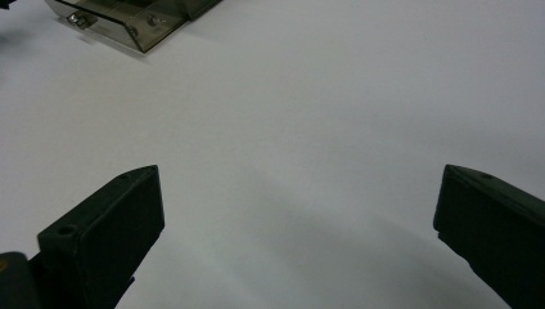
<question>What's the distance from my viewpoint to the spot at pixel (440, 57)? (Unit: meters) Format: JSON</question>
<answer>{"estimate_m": 0.177}</answer>
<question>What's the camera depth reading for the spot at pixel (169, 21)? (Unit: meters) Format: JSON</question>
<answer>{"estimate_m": 0.266}</answer>
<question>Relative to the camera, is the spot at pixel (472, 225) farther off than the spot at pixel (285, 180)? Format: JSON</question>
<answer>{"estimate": false}</answer>
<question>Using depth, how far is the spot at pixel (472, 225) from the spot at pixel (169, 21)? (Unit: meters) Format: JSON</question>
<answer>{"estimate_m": 0.286}</answer>
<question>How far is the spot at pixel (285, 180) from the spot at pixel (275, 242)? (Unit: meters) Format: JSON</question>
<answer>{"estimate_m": 0.033}</answer>
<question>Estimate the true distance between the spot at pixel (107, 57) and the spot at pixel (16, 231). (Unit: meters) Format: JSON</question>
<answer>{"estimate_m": 0.181}</answer>
